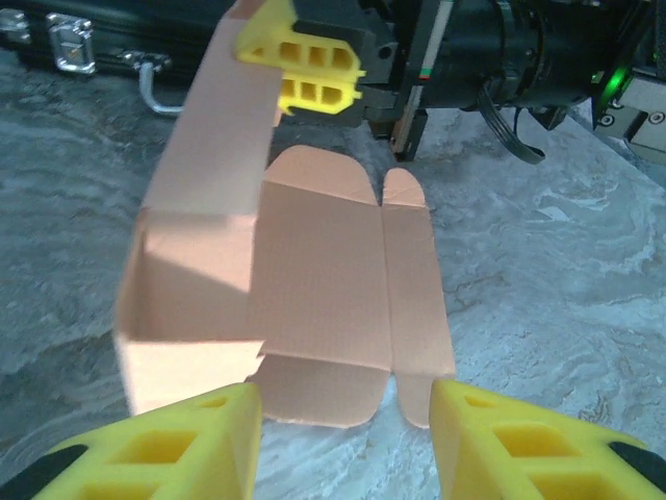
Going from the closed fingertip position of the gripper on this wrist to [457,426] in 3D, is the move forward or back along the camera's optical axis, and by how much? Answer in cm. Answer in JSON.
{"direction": "back", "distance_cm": 2.1}

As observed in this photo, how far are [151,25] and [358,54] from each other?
0.199m

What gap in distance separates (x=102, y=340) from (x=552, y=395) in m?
0.280

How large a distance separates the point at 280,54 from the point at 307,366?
164mm

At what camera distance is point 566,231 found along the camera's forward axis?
0.396m

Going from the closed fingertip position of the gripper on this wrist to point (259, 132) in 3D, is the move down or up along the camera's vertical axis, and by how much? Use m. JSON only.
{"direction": "up", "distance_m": 0.082}

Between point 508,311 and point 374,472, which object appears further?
point 508,311

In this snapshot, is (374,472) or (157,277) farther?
(374,472)

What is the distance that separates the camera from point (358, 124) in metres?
0.214

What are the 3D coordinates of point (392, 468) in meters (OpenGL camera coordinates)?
(0.029, -0.116, -0.216)

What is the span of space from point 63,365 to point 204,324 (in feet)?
0.399

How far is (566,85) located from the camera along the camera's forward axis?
8.69 inches

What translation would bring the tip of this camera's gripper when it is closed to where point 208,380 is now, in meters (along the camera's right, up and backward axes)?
(-0.043, -0.007, -0.039)

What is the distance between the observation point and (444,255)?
12.77 inches

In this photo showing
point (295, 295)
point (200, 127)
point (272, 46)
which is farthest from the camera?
point (295, 295)

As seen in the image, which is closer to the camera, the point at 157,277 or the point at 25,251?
the point at 157,277

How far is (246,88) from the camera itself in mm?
180

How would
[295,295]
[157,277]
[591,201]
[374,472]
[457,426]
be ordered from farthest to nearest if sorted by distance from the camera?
[591,201]
[295,295]
[374,472]
[157,277]
[457,426]

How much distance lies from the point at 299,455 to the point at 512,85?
22.1 cm

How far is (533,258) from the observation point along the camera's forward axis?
35.6 cm

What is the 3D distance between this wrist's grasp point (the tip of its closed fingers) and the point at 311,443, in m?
0.136

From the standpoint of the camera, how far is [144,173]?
0.928ft

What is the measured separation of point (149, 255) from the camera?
0.422ft

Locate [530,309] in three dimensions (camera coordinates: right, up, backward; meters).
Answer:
(0.150, -0.046, -0.317)

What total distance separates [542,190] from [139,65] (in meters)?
0.394

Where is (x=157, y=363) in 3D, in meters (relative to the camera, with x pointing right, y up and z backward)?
(-0.055, -0.034, -0.123)

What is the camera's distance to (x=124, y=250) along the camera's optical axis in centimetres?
24.4
